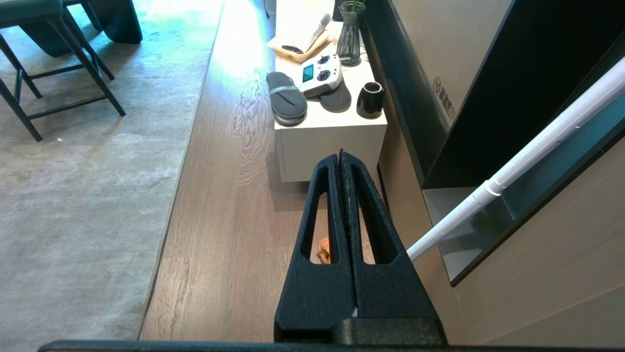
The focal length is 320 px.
Comparing how far the spot at pixel 464,225 and the spot at pixel 381,68 are from the camera, the farther is the spot at pixel 381,68.
The range from the camera to the spot at pixel 291,103 is 1.068 m.
From where the picture was taken, the spot at pixel 200,257 is about 1.195 m away.
Between the spot at pixel 503,226 and the spot at pixel 72,39, the one more in the foreground is the spot at pixel 503,226.
